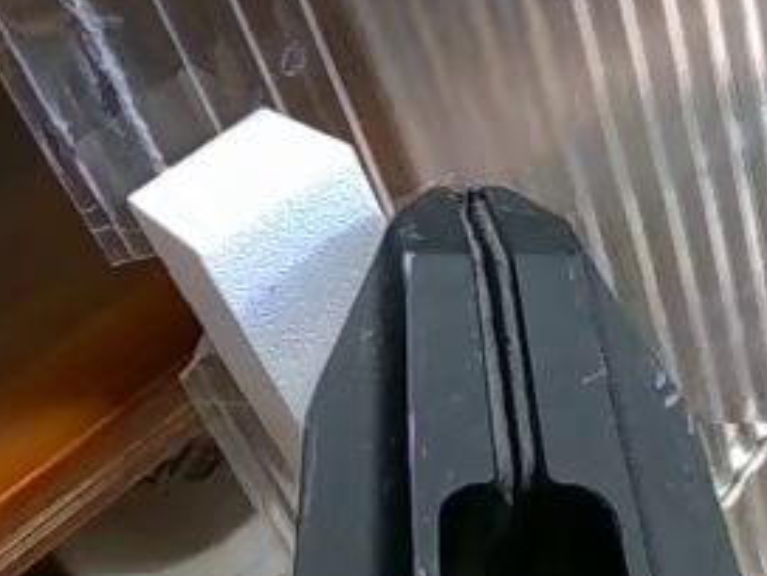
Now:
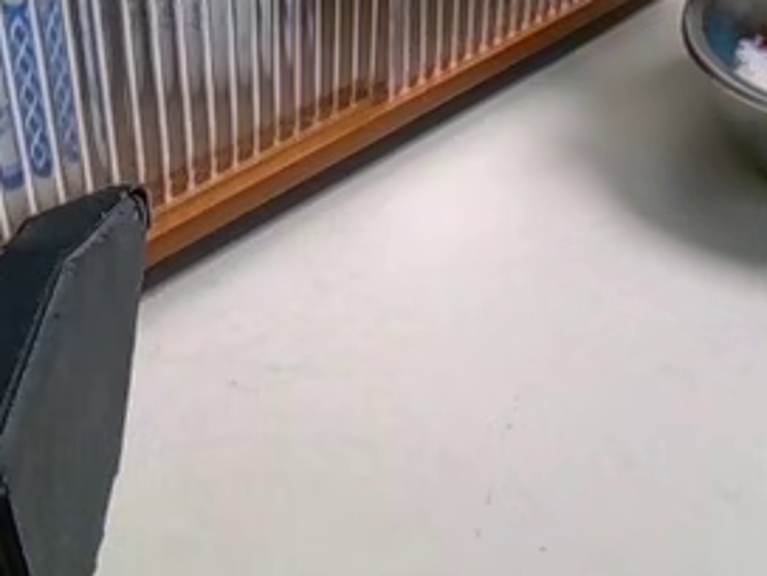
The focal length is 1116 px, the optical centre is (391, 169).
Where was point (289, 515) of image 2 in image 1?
out of view
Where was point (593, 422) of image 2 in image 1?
out of view
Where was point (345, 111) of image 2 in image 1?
out of view
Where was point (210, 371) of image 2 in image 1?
out of view
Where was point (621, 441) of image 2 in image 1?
out of view
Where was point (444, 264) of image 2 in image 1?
out of view
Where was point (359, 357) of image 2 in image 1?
out of view
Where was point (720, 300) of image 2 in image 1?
out of view
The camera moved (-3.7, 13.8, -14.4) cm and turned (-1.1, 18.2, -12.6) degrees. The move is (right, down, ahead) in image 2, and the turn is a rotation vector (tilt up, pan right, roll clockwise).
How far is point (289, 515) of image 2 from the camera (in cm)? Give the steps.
Match in image 1: out of view, so can't triangulate
Depth by eye ~ 22.7 cm
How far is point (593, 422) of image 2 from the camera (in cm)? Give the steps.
Match in image 1: out of view, so can't triangulate
Depth by eye ~ 25.1 cm
